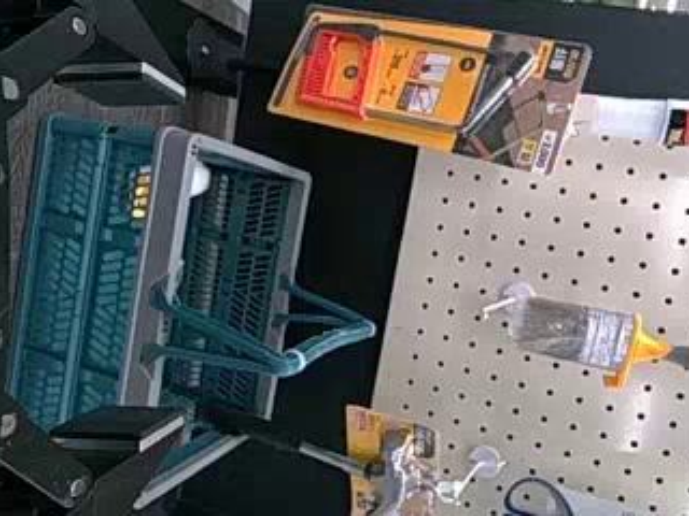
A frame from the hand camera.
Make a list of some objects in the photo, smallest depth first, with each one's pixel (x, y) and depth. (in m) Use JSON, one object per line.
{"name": "teal plastic basket", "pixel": [156, 267], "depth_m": 0.349}
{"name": "yellow packaged tool", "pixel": [498, 97], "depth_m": 0.392}
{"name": "yellow packaged tool", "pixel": [367, 428], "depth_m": 0.428}
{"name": "metal pegboard hook", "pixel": [515, 293], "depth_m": 0.475}
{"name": "metal pegboard hook", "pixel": [487, 461], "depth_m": 0.489}

